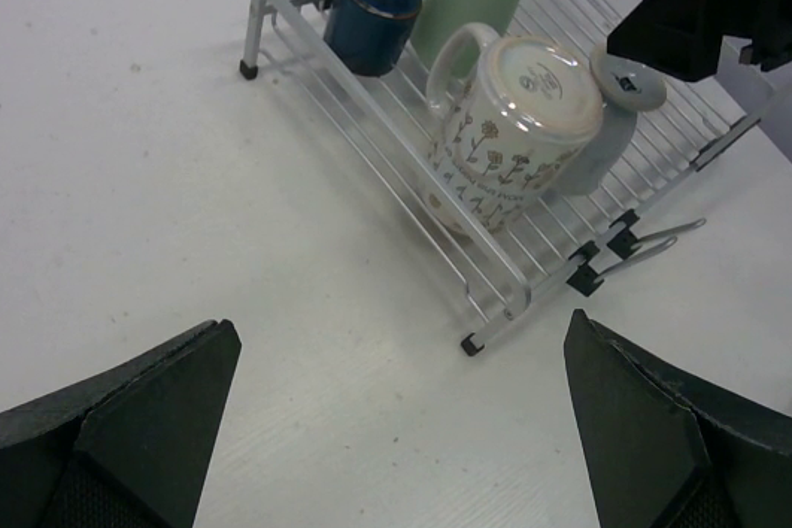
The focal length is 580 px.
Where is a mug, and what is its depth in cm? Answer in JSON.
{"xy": [527, 112], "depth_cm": 34.0}
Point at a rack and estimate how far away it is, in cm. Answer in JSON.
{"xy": [507, 269], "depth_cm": 36.9}
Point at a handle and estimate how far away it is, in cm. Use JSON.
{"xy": [478, 33], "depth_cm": 39.4}
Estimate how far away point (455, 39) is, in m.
0.405
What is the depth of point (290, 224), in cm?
44.0
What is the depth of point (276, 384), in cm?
38.2
